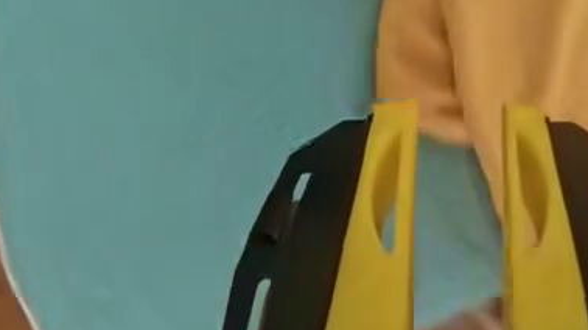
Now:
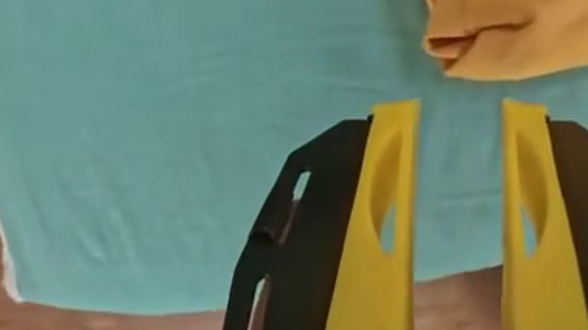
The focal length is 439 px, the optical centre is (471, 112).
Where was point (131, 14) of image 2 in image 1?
[131, 146]
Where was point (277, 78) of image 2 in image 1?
hidden
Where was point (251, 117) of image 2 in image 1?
hidden
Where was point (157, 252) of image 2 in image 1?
out of view
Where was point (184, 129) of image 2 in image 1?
[194, 234]
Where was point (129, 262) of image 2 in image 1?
out of view
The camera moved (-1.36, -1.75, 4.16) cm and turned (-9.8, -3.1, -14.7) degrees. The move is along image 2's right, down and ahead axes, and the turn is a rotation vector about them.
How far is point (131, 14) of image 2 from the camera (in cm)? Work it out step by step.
In image 1: (131, 146)
Lens distortion: too large to triangulate
Depth by eye ~ 16.6 cm
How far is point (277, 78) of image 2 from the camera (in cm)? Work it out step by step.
In image 1: hidden, so can't triangulate
Depth by eye ~ 19.0 cm
